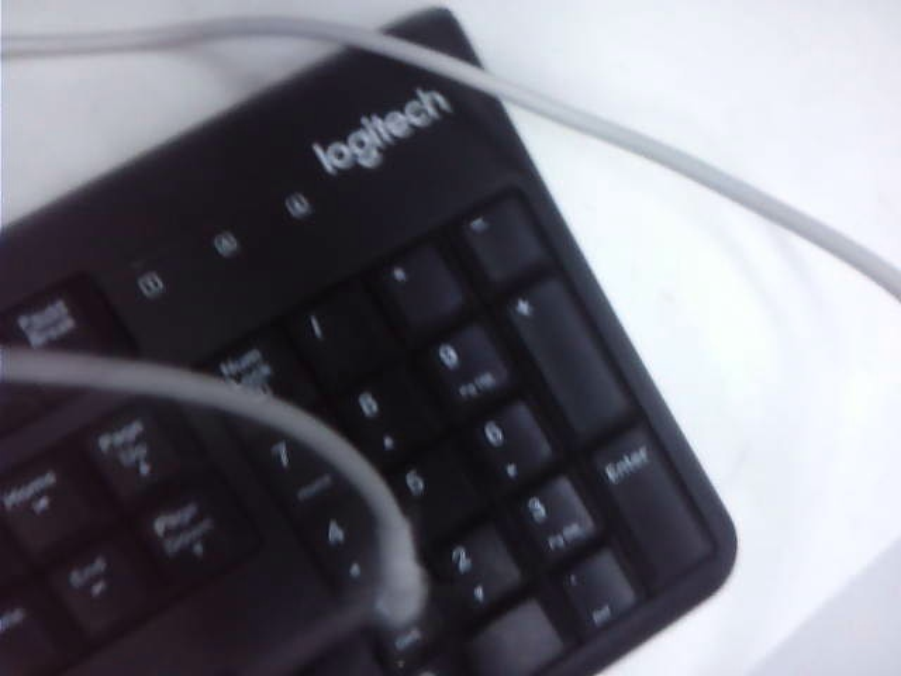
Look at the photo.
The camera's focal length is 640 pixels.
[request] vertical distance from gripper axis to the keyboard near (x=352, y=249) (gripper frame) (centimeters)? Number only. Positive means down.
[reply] -3.3
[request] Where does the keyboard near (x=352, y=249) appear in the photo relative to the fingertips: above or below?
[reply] above
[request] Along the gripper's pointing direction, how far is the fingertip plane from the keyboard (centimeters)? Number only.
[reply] 5.4
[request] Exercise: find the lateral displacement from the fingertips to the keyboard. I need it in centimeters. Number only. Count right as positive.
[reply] -1.3
